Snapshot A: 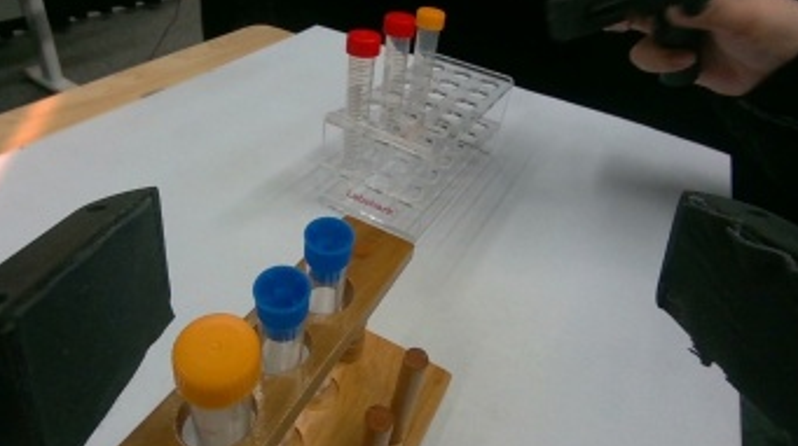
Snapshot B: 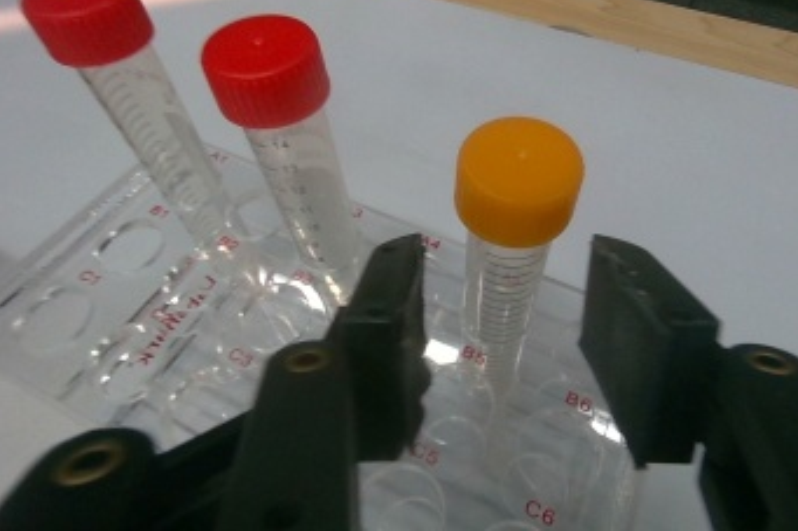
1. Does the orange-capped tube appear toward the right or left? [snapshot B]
right
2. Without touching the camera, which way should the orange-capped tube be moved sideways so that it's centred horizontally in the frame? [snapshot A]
right
